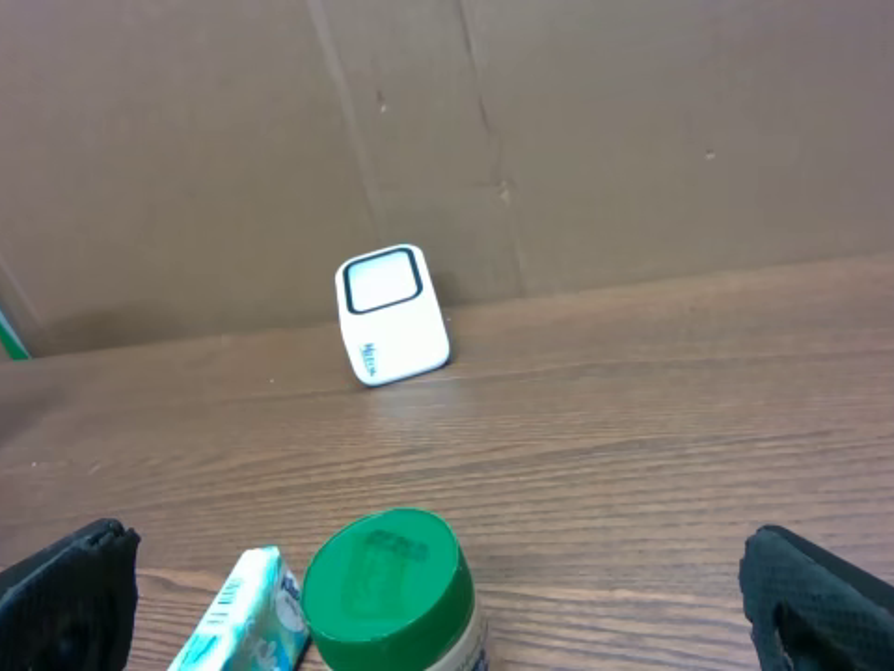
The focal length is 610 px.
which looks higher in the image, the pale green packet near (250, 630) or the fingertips The fingertips
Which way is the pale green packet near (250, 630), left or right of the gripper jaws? Left
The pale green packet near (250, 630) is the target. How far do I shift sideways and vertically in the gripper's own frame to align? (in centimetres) Left by 9.5 centimetres, down by 16.7 centimetres
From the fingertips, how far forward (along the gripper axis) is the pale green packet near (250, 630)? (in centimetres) Roughly 12.1 centimetres
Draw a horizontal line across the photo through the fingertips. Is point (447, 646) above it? No
